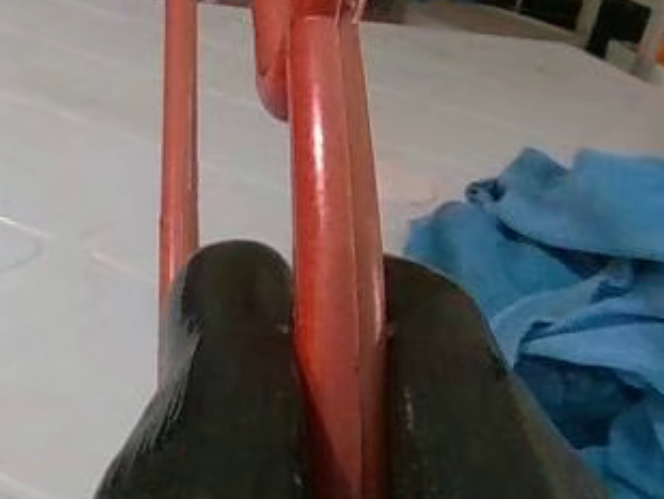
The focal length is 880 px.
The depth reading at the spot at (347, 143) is eight centimetres.
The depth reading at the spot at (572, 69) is eighty-two centimetres.
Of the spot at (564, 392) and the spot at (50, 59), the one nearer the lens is the spot at (564, 392).
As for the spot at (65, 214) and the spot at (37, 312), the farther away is the spot at (65, 214).
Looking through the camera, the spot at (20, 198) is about thirty-five centimetres away.
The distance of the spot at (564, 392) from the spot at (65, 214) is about twenty centimetres.
